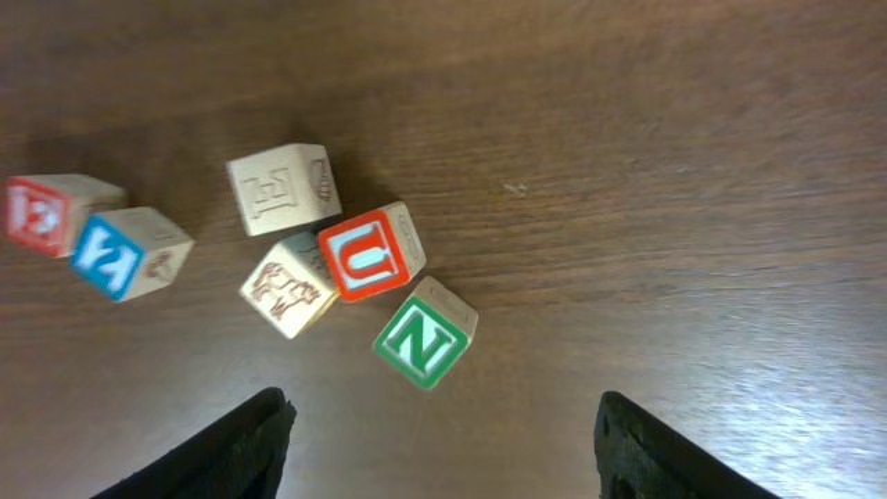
Moving forward 20 cm along where it's aimed, does the hand stay short of the butterfly block at (133, 247)? no
What left-right shift would put the TCP in line with the butterfly block at (133, 247)? I need it in cm. A rough figure will do. 13 cm left
